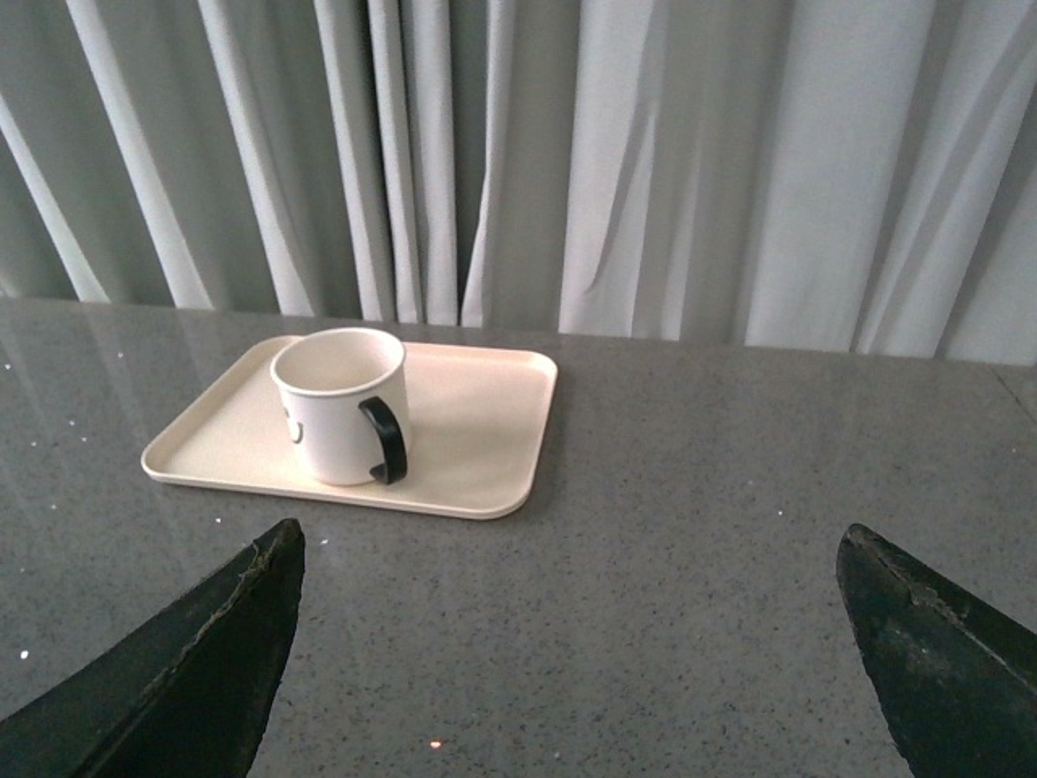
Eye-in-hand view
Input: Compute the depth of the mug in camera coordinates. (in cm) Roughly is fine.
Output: 44
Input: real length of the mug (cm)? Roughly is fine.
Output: 12
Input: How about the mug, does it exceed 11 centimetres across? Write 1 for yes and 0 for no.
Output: 0
